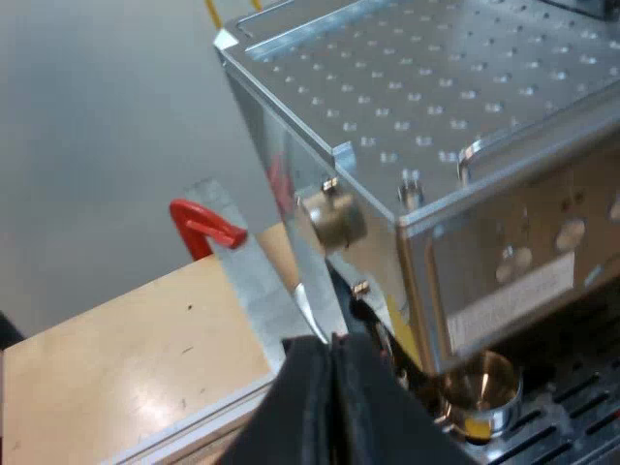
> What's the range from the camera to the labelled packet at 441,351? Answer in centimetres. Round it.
I can't tell, because I don't see any labelled packet.
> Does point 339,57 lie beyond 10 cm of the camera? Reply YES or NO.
YES
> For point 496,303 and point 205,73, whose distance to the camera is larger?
Point 205,73.
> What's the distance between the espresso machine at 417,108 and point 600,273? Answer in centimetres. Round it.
About 12 cm.
